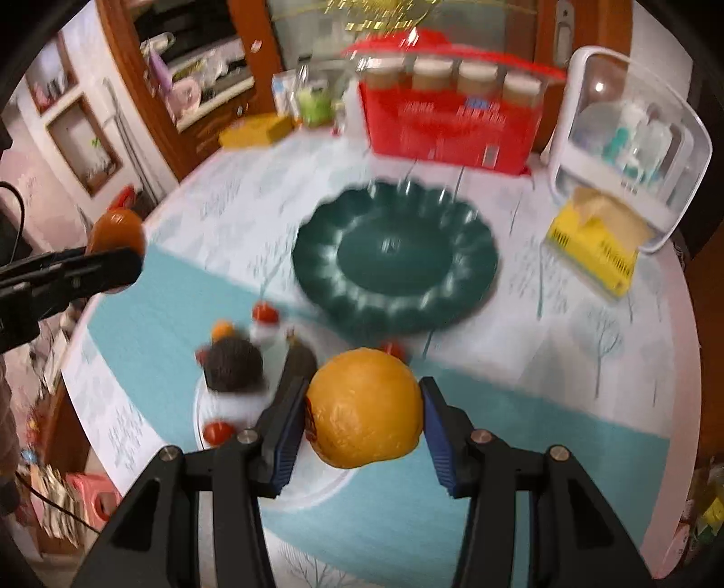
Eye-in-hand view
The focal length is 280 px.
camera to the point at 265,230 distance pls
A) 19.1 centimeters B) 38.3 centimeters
B
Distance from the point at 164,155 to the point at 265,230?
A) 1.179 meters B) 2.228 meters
A
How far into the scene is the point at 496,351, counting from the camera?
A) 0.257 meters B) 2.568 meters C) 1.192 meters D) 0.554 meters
A
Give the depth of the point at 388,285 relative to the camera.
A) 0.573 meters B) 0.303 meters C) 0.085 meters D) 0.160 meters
B
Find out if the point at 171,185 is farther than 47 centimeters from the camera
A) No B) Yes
B
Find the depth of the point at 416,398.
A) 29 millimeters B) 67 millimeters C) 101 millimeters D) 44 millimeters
C
